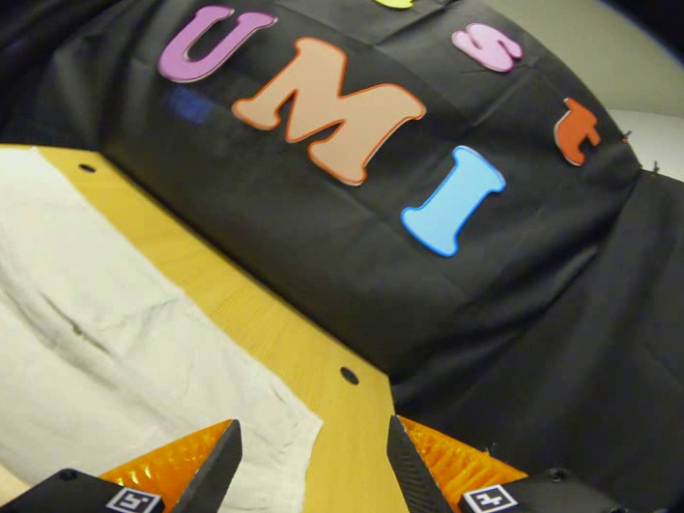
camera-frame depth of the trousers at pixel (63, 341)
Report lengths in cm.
19.5 cm
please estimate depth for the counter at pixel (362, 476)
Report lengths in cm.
35.0 cm
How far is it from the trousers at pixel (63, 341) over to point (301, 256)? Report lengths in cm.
57.0 cm
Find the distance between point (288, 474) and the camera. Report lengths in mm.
272 mm
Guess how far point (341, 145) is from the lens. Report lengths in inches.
26.0 in
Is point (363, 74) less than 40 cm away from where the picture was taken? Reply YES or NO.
NO
